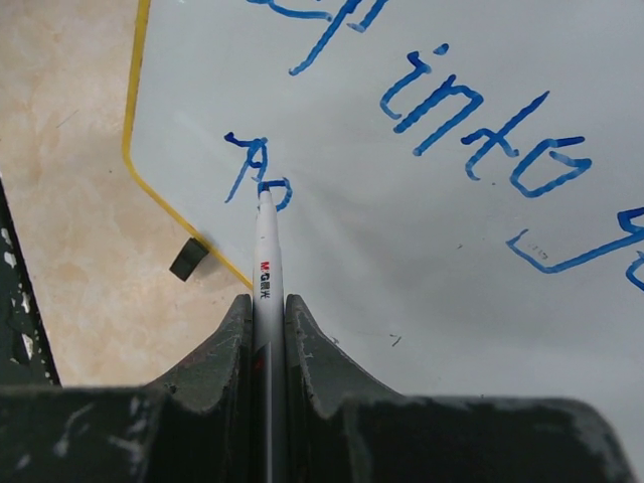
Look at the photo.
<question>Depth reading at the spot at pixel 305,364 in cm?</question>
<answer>8.5 cm.</answer>
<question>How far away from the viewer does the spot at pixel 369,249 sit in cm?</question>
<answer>19.3 cm.</answer>
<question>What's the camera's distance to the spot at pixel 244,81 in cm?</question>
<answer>17.7 cm.</answer>
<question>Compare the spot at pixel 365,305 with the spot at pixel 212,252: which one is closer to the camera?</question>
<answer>The spot at pixel 365,305.</answer>
